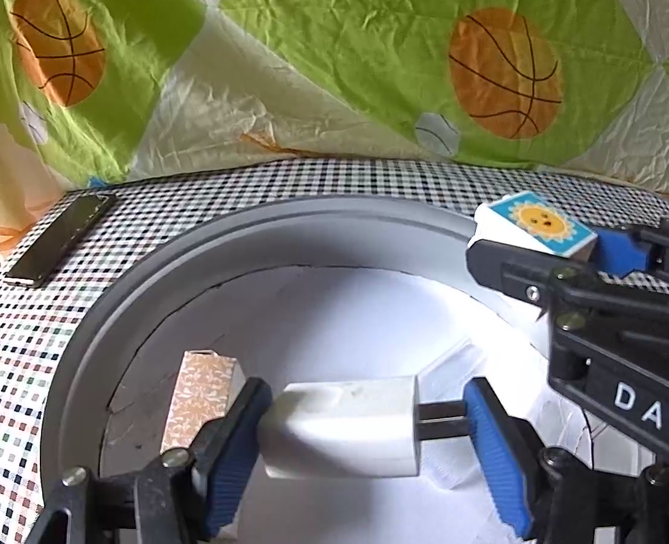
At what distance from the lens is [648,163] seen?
1.293 feet

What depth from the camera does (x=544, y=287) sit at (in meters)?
0.10

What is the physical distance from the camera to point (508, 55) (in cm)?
32.0

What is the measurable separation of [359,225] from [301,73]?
21.5 centimetres

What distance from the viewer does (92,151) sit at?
357mm

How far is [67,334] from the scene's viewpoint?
0.746ft

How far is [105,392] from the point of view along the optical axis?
16.6cm

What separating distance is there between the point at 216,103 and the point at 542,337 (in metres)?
0.39

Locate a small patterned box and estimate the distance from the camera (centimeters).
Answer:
(199, 396), 14.4 centimeters

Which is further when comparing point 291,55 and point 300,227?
point 291,55

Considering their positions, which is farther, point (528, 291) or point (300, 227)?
point (300, 227)

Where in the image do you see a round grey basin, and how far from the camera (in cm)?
[76, 336], 14.9 cm

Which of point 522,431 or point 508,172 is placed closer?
point 522,431

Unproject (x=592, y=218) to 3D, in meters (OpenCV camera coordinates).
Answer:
(0.300, -0.067, 0.352)

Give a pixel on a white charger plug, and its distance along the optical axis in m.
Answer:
(344,436), 0.093 m

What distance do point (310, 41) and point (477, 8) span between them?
17.6 centimetres

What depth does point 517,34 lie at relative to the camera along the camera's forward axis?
0.30 metres

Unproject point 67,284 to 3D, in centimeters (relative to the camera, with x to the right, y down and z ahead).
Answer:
(-24.4, 0.8, 27.2)

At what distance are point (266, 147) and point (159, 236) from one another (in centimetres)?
16.8

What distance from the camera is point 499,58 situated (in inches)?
12.73
